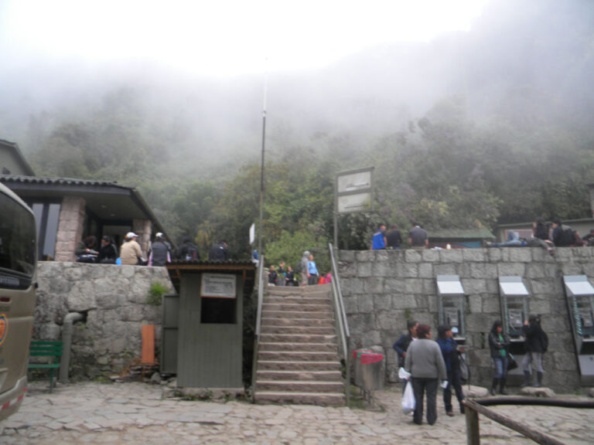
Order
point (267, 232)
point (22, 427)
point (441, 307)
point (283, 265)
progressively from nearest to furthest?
point (22, 427) < point (441, 307) < point (283, 265) < point (267, 232)

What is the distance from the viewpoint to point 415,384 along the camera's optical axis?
6.43 m

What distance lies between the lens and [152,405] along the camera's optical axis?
698 cm

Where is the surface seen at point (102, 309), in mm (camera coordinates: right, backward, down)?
(-4079, -9531, 1825)

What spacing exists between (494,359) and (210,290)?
591cm

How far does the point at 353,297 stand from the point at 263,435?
520 cm

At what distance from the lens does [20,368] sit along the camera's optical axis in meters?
4.79

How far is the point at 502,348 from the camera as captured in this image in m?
9.18

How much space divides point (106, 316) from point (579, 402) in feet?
29.5

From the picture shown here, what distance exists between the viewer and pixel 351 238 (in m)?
21.8

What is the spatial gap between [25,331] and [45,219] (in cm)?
879

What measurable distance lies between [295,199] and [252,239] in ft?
62.5

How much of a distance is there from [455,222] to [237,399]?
81.3 feet

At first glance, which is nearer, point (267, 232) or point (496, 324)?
point (496, 324)

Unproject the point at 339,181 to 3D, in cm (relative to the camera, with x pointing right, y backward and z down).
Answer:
(110, -1168, -104)

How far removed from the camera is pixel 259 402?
756 cm

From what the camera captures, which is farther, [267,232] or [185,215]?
[185,215]

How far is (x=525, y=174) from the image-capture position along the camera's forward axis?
40.6 m

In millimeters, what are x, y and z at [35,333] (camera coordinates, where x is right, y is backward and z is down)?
(-5317, -9258, 2261)

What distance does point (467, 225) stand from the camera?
30.5 meters

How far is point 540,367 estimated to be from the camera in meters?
9.54

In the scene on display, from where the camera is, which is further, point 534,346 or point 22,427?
point 534,346

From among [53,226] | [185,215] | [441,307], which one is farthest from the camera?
[185,215]
